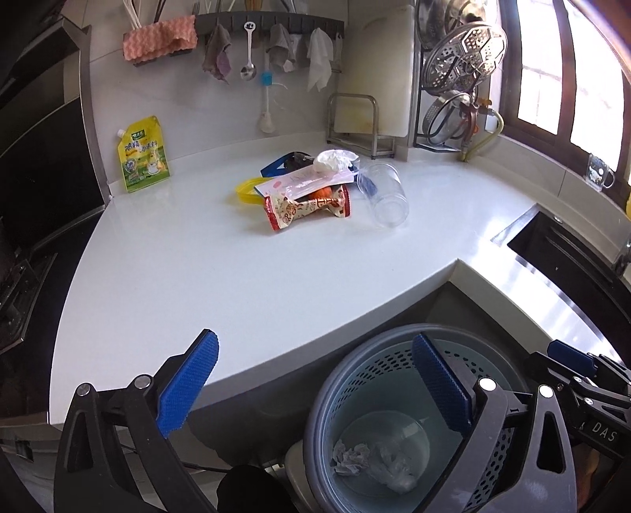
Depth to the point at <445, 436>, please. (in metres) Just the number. 0.297
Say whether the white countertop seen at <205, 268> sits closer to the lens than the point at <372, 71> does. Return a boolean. True
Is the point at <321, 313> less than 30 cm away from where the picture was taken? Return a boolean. True
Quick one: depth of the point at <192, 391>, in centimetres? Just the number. 7.8
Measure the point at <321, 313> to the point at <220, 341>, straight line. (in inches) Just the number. 3.4
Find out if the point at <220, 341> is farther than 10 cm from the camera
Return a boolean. True
